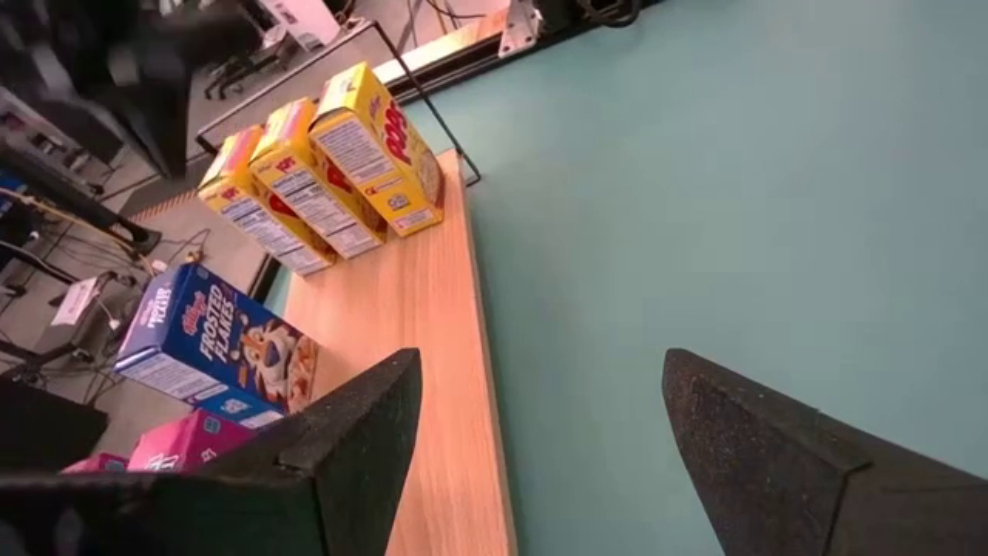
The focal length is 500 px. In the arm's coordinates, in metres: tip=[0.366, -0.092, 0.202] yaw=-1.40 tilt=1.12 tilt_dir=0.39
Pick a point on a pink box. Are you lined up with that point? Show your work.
Pink box: at (179, 445)
Where the gripper would land, going straight down: below the picture
Error right in the picture ≈ -0.189 m
Error up in the picture ≈ 0.034 m
Picture right, in the arm's axes = (cos(yaw), sin(yaw)) = (cos(-1.40), sin(-1.40)) = (0.170, -0.985)
Picture up, in the arm's axes = (-sin(yaw), cos(yaw)) = (0.985, 0.170)
Move = error right × picture right + error up × picture up = -0.189 × (0.170, -0.985) + 0.034 × (0.985, 0.170) = (0.001, 0.192) m
Target = tip + move = (0.366, -0.092) + (0.001, 0.192) = (0.367, 0.100) m
Length of the move = √(0.001² + 0.192²) = 0.192 m
Lined up (within 0.02 m)? 0.192 ≥ 0.02, so no
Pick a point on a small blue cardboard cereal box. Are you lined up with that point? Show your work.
Small blue cardboard cereal box: at (210, 348)
Where the gripper would land, going straight down: below the picture
Error right in the picture ≈ -0.245 m
Error up in the picture ≈ 0.118 m
Picture right, in the arm's axes = (cos(yaw), sin(yaw)) = (cos(-1.40), sin(-1.40)) = (0.170, -0.985)
Picture up, in the arm's axes = (-sin(yaw), cos(yaw)) = (0.985, 0.170)
Move = error right × picture right + error up × picture up = -0.245 × (0.170, -0.985) + 0.118 × (0.985, 0.170) = (0.075, 0.261) m
Target = tip + move = (0.366, -0.092) + (0.075, 0.261) = (0.441, 0.169) m
Length of the move = √(0.075² + 0.261²) = 0.272 m
Lined up (within 0.02 m)? 0.272 ≥ 0.02, so no
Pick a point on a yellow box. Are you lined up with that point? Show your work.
Yellow box: at (362, 130)
Where the gripper would land, going straight down: below the picture
Error right in the picture ≈ -0.139 m
Error up in the picture ≈ 0.256 m
Picture right, in the arm's axes = (cos(yaw), sin(yaw)) = (cos(-1.40), sin(-1.40)) = (0.170, -0.985)
Picture up, in the arm's axes = (-sin(yaw), cos(yaw)) = (0.985, 0.170)
Move = error right × picture right + error up × picture up = -0.139 × (0.170, -0.985) + 0.256 × (0.985, 0.170) = (0.229, 0.180) m
Target = tip + move = (0.366, -0.092) + (0.229, 0.180) = (0.595, 0.088) m
Length of the move = √(0.229² + 0.180²) = 0.291 m
Lined up (within 0.02 m)? 0.291 ≥ 0.02, so no
